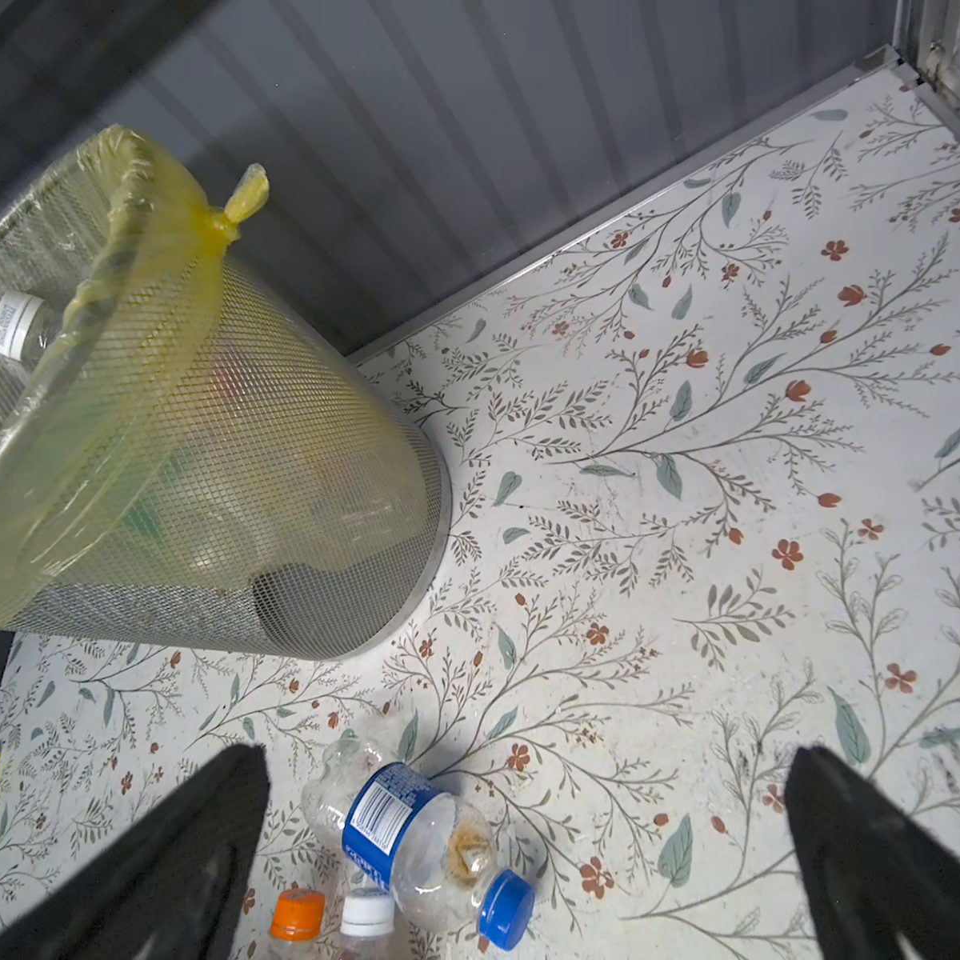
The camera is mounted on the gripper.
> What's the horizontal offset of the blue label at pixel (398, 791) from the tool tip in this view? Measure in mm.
84 to the left
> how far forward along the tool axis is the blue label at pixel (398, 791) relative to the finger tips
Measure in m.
0.149
